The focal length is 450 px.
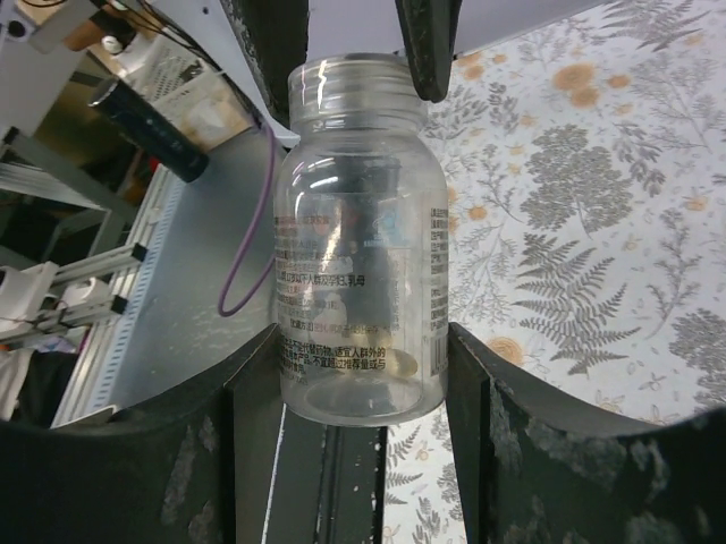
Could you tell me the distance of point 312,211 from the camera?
0.114 meters

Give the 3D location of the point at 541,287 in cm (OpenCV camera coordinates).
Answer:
(17.1, 1.0, 43.4)

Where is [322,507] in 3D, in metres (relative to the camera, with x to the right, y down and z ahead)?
(-0.044, 0.225, 0.430)

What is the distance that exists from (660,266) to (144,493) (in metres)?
0.443

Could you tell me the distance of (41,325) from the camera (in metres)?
0.851

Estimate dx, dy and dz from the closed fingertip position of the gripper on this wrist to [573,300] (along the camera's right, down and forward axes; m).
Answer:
(0.194, 0.003, 0.264)

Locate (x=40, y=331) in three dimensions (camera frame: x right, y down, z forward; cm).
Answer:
(-64.1, 10.7, 86.0)

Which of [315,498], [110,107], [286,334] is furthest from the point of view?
[110,107]

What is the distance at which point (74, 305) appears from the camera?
81.9 cm

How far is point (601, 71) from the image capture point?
0.524 meters

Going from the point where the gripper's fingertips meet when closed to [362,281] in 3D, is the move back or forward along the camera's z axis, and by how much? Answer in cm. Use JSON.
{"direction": "back", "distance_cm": 3.7}

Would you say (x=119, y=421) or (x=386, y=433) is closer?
(x=119, y=421)

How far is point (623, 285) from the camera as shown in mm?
398

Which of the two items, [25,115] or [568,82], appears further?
[25,115]

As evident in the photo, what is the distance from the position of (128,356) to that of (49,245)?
8.631 ft

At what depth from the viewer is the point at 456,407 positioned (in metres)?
0.124

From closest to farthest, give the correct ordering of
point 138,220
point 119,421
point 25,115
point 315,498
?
1. point 119,421
2. point 315,498
3. point 138,220
4. point 25,115

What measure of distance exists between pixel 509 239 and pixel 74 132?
3.185 m

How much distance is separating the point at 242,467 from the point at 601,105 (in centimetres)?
55.4

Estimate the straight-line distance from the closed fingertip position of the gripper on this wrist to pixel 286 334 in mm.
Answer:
34

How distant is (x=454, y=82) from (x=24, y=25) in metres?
0.666

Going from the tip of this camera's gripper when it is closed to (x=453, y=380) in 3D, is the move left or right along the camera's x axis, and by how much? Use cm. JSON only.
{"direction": "right", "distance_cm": 2.6}

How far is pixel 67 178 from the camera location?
7.166 ft

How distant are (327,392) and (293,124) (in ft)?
0.244

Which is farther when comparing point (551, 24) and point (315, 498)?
point (551, 24)

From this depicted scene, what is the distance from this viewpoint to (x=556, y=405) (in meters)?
0.078

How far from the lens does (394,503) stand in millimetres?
402
